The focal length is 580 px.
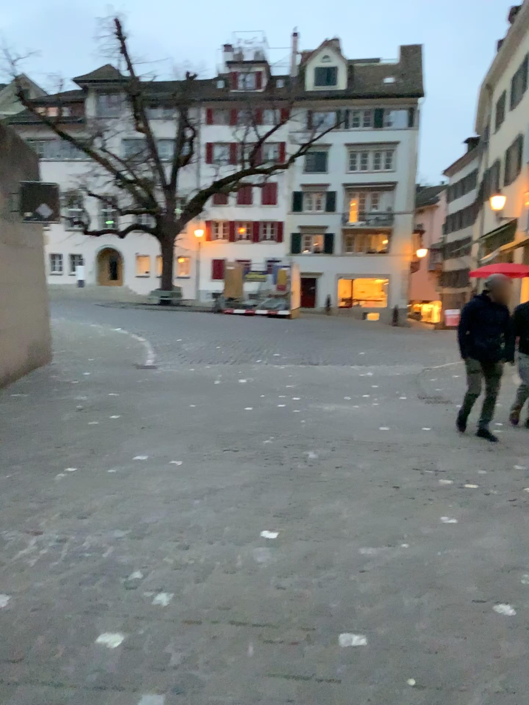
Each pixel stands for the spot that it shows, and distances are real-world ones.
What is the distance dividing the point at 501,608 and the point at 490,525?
104cm

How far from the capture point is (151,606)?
97.9 inches

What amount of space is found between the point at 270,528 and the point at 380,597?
878 millimetres

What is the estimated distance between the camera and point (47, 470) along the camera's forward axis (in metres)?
4.15

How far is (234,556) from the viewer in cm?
302

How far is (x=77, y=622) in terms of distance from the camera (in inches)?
92.0

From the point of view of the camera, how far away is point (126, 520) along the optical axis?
338 centimetres

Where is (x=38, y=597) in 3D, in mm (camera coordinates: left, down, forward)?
(967, 1089, 2504)

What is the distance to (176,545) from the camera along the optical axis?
3.10m

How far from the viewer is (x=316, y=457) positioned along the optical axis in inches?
192

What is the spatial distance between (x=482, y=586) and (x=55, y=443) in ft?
11.1

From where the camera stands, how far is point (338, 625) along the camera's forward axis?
8.00 ft

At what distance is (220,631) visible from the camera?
2346 mm

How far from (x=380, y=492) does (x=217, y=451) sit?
1.42 metres

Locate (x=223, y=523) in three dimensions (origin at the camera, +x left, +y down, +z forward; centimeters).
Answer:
(24, 105, 343)

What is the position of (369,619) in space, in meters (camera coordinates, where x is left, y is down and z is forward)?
(-0.45, 1.18, 2.49)
